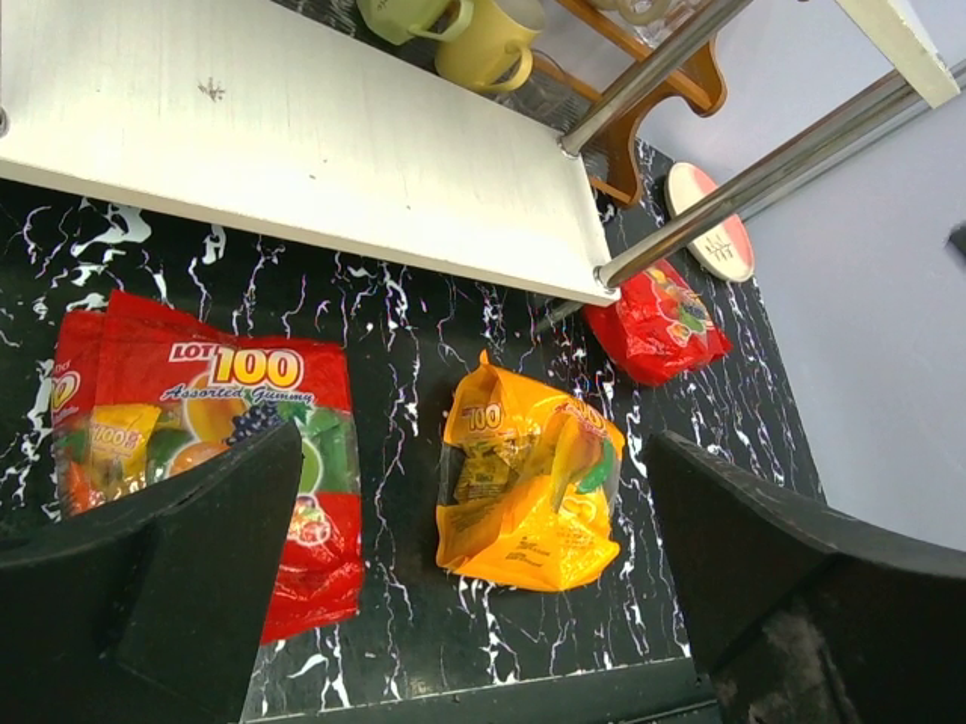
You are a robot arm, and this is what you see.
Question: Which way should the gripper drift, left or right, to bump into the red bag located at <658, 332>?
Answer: Right.

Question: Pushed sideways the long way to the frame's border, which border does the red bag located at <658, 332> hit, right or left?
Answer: Left.

